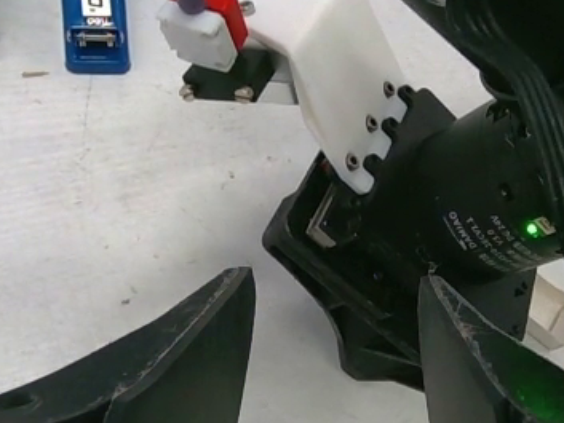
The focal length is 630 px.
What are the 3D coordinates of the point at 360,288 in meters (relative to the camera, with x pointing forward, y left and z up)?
(0.206, -0.026, -0.025)

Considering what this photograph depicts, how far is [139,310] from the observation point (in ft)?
0.972

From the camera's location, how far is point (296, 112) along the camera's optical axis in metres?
0.362

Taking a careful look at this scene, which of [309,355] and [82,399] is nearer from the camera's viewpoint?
[82,399]

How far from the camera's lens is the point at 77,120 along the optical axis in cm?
33.2

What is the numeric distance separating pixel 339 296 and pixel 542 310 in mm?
182

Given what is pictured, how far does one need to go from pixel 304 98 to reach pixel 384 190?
0.040 meters

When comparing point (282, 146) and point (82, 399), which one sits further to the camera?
point (282, 146)

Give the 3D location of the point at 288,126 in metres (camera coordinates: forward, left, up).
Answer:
(0.357, -0.004, 0.048)

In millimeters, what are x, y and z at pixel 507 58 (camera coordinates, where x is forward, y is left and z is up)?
(134, -50, 34)

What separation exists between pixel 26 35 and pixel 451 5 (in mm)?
276

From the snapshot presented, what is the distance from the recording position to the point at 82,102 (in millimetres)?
337

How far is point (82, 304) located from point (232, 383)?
0.586ft

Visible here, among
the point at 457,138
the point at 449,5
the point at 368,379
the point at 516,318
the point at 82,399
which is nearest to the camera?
the point at 82,399

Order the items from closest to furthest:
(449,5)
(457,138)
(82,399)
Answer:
(82,399), (449,5), (457,138)

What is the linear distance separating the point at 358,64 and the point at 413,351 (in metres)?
0.102

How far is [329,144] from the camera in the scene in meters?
0.193

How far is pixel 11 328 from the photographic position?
0.282 meters

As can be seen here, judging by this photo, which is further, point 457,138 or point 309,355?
point 309,355

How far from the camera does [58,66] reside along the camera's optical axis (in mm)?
343

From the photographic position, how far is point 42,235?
0.991 feet

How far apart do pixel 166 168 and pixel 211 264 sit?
5.6 cm

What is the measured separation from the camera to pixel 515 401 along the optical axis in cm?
7.2
